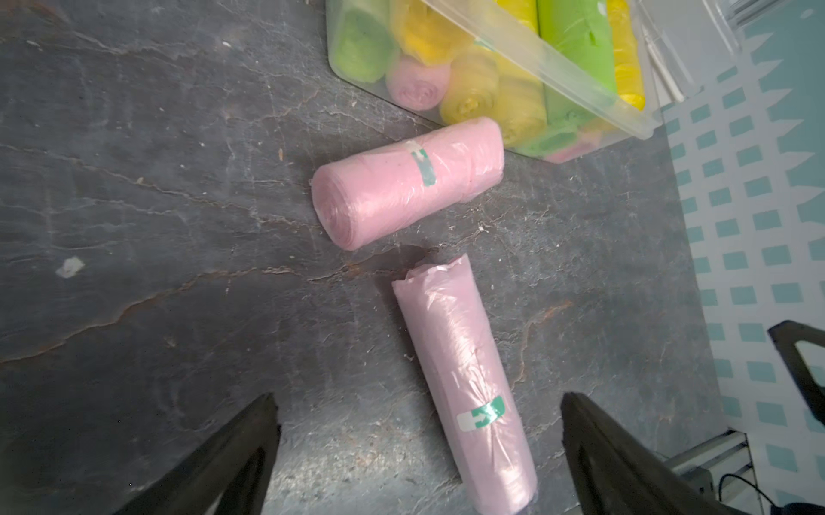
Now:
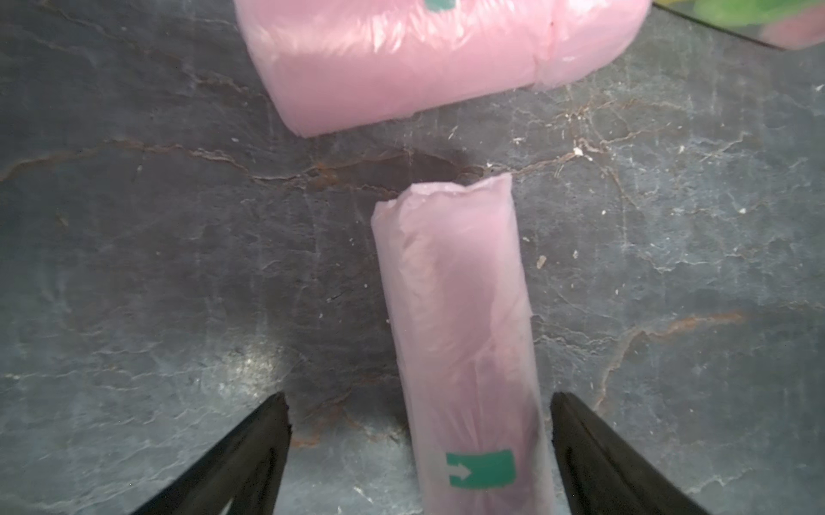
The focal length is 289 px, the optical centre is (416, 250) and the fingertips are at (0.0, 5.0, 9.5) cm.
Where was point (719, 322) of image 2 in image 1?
[562, 308]
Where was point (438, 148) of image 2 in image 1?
[412, 239]
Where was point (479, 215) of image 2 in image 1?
[460, 278]
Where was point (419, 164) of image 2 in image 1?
[404, 251]
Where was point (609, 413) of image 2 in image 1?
[528, 376]
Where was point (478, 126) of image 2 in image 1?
[430, 223]
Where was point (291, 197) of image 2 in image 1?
[334, 288]
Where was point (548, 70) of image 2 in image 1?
[467, 196]
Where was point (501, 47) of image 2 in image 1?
[451, 193]
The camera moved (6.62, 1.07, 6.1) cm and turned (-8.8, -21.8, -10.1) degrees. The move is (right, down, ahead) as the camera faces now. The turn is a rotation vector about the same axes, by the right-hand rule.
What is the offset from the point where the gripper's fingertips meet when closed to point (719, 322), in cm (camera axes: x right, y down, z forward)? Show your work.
In image 1: (562, 308)
Lens distortion: small
Without the rotation = (562, 308) rotated by (8.8, 21.8, 10.1) degrees = (720, 317)
Shift in y = 317 - 322 = -5 px, too small to triangulate
Estimated depth ≈ 15.8 cm
Right of the camera ≈ 16.6 cm
Down from the camera ≈ 3.7 cm
From the fingertips = (right, down, depth) - fingertips = (16.6, 3.7, 15.8) - (0.0, 5.0, 9.5) = (16.6, -1.3, 6.3) cm
Between the fingers? no
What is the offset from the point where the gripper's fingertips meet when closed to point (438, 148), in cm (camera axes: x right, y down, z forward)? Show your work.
In image 1: (412, 239)
Lens distortion: small
Without the rotation = (412, 239) rotated by (8.8, 21.8, 10.1) degrees = (534, 201)
Shift in x = 534 - 438 = 96 px
Pixels from centre = 534 - 416 = 118 px
Depth = (focal length · move right - pixels from centre · move ahead) / shift = (289 · 6.62 - 118 · 6.1) / 96 = (1913.18 - 719.8) / 96 = 1193.38 / 96 = 12.4 cm
Right of the camera ≈ 1.0 cm
Down from the camera ≈ -4.1 cm
From the fingertips = (right, down, depth) - fingertips = (1.0, -4.1, 12.4) - (0.0, 5.0, 9.5) = (1.0, -9.1, 2.9) cm
Between the fingers? no
